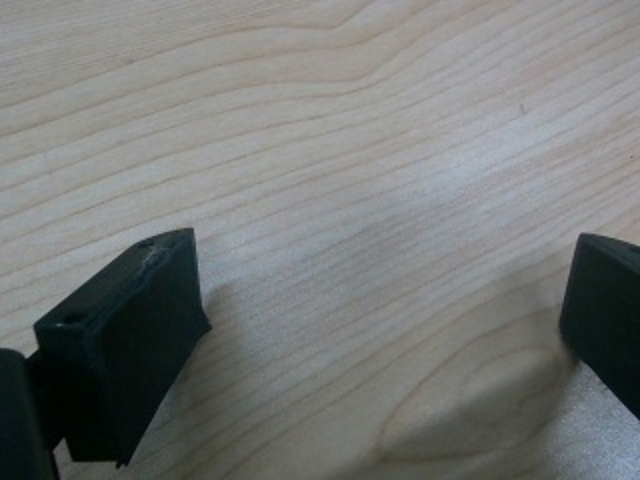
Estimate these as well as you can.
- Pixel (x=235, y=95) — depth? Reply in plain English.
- Approximately 13.4 cm.
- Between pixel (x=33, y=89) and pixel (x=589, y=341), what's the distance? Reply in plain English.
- It's about 16.6 cm.
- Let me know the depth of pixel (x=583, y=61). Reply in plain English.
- It's 13.5 cm away.
